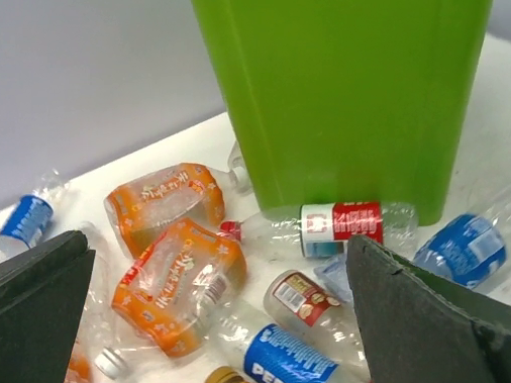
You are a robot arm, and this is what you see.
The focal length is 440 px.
[INFO] the red label seen at (300, 294) end-to-end length: 5 centimeters
[INFO] the red label seen at (300, 294) width: 4 centimeters
[INFO] the blue-labelled bottle seen at (20, 233) range from camera: 62 centimeters
